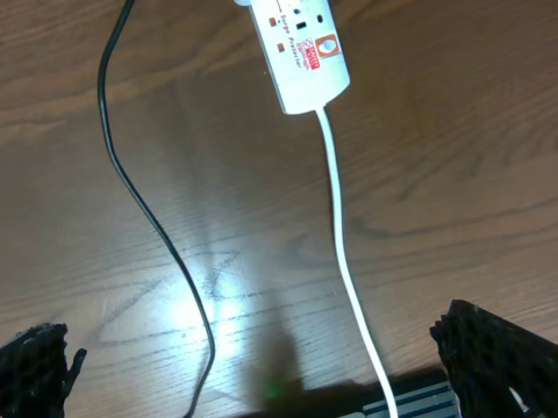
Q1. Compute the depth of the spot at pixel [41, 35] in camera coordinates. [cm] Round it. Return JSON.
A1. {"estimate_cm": 32}

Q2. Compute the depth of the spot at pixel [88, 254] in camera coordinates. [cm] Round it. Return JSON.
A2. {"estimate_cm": 37}

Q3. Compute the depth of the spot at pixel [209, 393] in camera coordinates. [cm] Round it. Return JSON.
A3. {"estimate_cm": 42}

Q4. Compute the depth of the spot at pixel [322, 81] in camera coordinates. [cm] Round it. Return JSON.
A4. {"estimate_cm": 34}

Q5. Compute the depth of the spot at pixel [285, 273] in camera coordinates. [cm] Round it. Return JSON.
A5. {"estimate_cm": 40}

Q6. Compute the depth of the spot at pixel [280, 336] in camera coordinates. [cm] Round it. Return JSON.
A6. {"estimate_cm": 42}

